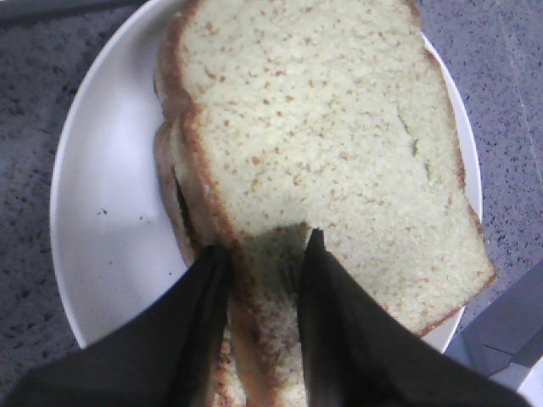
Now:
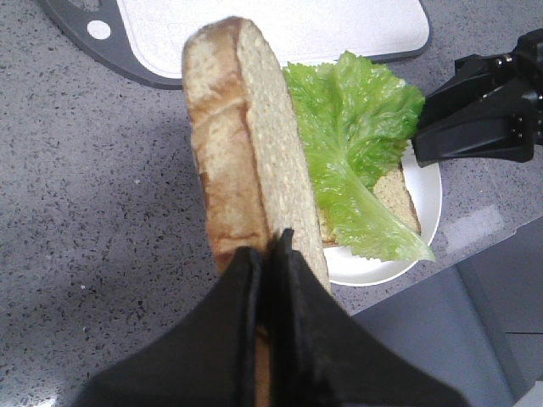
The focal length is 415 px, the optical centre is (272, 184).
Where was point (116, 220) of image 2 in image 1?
out of view
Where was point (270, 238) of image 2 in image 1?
moved
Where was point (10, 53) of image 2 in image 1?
out of view
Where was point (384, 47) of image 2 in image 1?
out of view
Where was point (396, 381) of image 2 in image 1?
on the gripper
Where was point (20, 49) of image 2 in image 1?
out of view
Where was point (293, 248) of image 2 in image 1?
moved
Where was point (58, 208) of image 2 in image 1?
out of view
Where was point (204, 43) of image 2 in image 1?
moved
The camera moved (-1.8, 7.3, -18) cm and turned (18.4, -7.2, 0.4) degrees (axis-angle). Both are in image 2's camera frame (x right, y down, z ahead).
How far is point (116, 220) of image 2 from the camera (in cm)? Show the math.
Same point in image 1: out of view, so can't triangulate
Depth by eye ≈ 26.7 cm
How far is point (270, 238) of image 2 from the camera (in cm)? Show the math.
Same point in image 1: it moved, so can't triangulate
Depth by eye ≈ 11.7 cm
